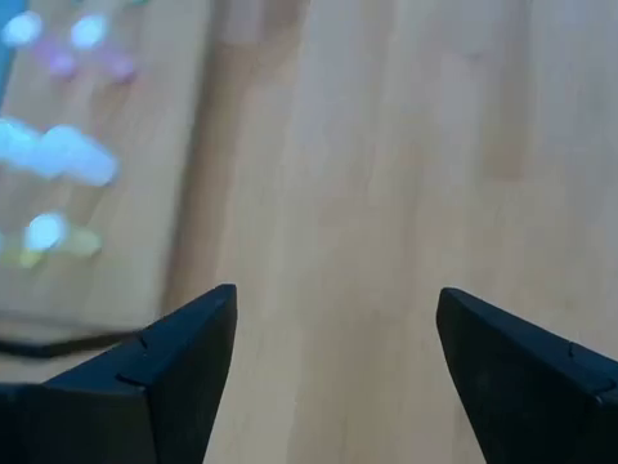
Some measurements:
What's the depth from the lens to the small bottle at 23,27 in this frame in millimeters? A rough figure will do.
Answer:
approximately 346 millimeters
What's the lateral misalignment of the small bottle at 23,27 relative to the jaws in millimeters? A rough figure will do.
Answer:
245 millimeters to the left
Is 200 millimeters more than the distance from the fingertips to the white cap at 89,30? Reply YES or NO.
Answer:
NO
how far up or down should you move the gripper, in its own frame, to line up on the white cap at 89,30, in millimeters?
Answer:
98 millimeters up
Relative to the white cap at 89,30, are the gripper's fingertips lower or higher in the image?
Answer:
lower
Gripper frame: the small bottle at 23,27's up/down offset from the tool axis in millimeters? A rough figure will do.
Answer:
101 millimeters up
